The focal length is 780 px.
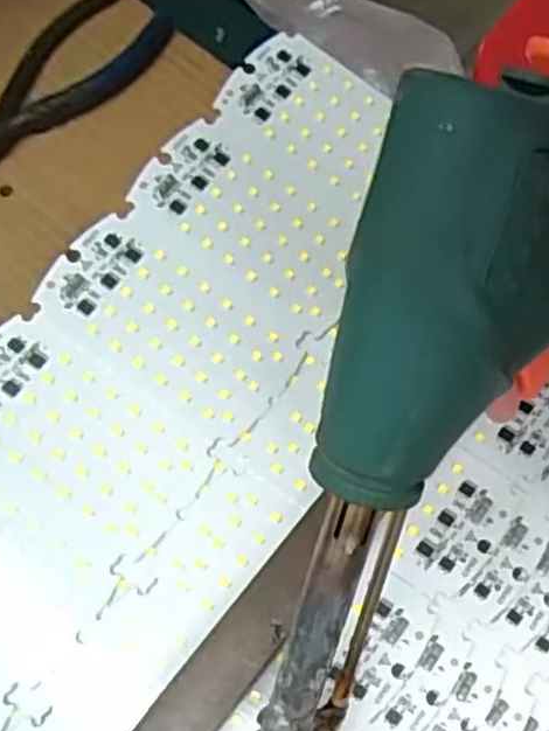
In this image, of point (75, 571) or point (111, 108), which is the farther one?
point (111, 108)

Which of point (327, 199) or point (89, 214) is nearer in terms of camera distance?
point (327, 199)

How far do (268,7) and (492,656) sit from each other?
511 mm

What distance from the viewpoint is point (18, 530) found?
0.855 ft

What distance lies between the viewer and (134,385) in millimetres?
278

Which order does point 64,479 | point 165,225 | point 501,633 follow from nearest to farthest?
point 501,633 < point 64,479 < point 165,225

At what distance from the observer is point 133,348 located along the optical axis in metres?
0.283

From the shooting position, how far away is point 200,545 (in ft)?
0.839

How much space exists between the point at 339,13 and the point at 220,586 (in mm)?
493

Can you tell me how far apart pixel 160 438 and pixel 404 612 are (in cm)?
10.1

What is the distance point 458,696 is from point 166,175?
211 mm

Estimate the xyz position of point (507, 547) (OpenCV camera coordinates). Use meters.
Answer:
(0.078, 0.061, 0.248)

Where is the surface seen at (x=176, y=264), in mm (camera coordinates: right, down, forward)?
(-33, -34, 293)

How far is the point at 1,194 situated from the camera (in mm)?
374

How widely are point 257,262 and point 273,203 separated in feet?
0.079

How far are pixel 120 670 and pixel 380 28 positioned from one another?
0.529 meters

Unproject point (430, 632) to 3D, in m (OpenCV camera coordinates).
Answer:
(0.050, 0.086, 0.237)

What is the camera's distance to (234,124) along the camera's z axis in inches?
12.35

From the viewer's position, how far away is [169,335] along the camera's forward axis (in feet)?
0.933

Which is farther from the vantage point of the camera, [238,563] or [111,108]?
[111,108]

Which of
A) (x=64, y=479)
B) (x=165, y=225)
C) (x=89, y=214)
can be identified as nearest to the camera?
(x=64, y=479)

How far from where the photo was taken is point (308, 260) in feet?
0.969

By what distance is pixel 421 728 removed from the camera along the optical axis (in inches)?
8.97
